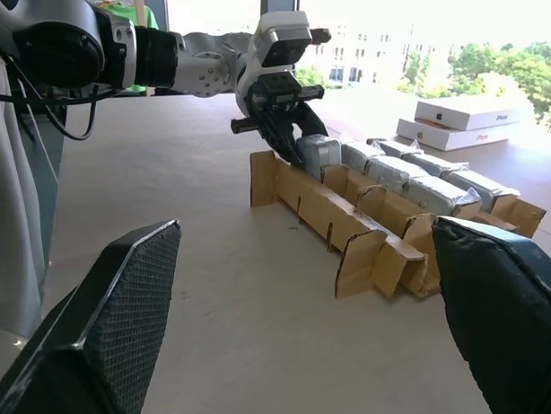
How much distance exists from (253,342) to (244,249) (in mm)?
90

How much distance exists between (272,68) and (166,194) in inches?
6.13

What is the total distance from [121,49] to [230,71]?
10.9 cm

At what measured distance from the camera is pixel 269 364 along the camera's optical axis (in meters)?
0.181

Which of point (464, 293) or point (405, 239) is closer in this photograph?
point (464, 293)

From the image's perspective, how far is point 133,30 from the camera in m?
0.312

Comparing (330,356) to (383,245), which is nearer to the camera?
(330,356)

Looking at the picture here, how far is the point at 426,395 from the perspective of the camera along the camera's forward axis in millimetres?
163

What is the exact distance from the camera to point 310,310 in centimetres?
21.7

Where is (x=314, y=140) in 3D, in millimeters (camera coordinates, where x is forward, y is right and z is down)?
(319, 35, -60)

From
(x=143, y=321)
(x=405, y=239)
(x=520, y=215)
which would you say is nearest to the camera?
(x=143, y=321)

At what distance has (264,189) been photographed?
0.334m

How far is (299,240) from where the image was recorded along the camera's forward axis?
287mm

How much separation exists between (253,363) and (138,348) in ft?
0.404

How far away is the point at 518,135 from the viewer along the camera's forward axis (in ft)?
2.057

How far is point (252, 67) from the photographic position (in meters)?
0.322

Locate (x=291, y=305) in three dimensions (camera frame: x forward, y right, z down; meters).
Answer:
(0.220, 0.010, 0.061)

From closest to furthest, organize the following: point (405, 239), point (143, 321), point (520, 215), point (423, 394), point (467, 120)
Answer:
point (143, 321) → point (423, 394) → point (405, 239) → point (520, 215) → point (467, 120)

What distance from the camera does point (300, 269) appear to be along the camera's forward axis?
0.252m

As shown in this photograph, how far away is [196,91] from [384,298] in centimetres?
28.2

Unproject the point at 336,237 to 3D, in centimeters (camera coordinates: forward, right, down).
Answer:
(27.0, 4.7, 2.3)

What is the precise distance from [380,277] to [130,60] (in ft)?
0.919
